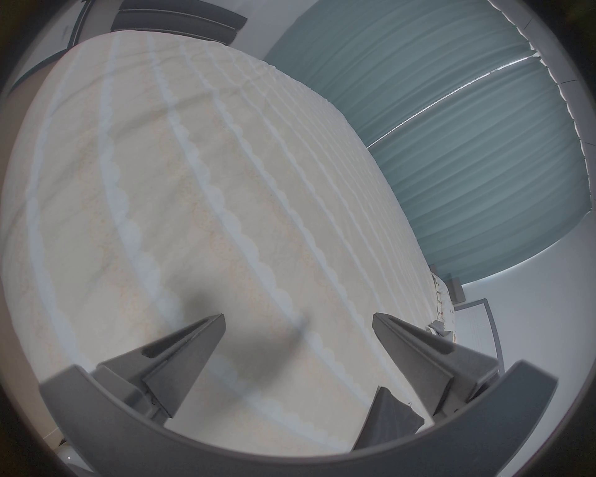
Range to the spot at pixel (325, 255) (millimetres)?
207 mm
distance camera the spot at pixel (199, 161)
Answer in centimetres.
13.3 cm
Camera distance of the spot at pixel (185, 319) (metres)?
0.087 m
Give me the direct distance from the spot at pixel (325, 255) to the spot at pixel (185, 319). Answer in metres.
0.166 m
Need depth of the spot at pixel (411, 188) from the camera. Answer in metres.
1.199 m
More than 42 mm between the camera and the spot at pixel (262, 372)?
yes
